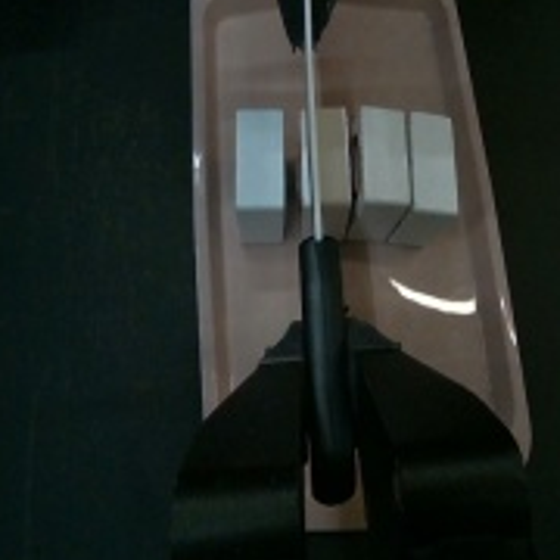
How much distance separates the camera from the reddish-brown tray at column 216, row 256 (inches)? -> It's roughly 9.0 inches from the lens.
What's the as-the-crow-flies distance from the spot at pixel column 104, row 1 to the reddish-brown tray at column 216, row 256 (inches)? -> 5.1 inches or so.
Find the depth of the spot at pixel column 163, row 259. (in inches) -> About 9.3 inches from the camera.
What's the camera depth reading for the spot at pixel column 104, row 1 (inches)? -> 10.4 inches.
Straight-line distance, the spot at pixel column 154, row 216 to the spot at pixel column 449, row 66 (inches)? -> Around 6.3 inches, point to point.
